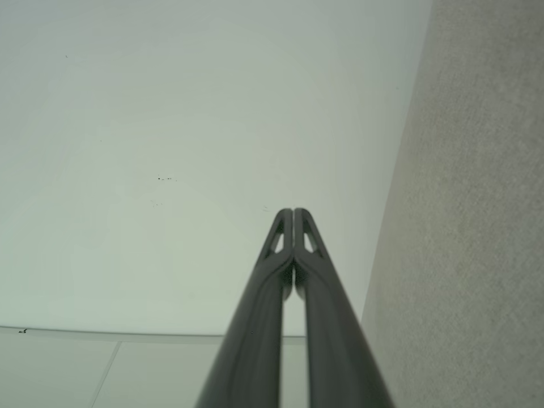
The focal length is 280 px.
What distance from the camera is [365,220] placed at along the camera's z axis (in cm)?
71.5

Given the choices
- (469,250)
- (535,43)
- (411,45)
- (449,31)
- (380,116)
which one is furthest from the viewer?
(380,116)

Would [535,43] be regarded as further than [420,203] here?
No

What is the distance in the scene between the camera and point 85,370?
0.881m

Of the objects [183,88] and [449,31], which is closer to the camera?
[449,31]

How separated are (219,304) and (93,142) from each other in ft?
2.037

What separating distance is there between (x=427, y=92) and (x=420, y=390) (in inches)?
12.85

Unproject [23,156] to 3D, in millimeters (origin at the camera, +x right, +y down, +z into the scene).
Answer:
(-604, -117, 688)

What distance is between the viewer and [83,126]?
637 mm

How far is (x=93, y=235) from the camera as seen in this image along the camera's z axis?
824 mm

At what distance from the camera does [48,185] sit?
2.403ft

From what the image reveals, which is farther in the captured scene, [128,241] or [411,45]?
[128,241]

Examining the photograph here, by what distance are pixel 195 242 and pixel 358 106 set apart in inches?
22.48

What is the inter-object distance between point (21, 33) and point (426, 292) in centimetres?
81.6

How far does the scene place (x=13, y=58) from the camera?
0.562 meters

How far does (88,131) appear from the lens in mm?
642

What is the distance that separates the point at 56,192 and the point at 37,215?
124mm

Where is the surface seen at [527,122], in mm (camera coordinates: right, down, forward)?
(154, -49, 150)

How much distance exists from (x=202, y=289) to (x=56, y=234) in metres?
0.453

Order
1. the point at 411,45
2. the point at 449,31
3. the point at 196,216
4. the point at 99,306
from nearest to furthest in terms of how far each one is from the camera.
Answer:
1. the point at 449,31
2. the point at 411,45
3. the point at 196,216
4. the point at 99,306

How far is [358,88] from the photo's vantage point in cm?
53.5

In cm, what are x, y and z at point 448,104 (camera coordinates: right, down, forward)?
(15.9, -9.0, 23.5)

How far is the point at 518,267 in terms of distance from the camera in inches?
6.23
